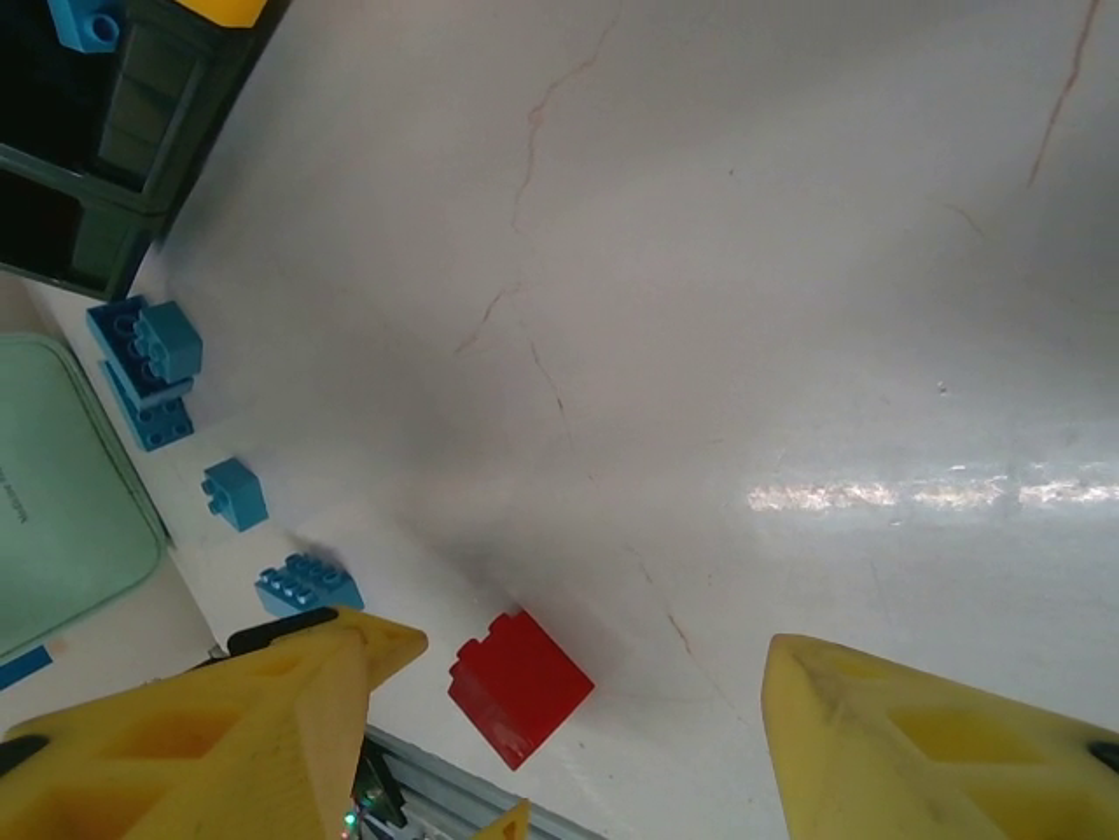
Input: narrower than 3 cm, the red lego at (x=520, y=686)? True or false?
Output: False
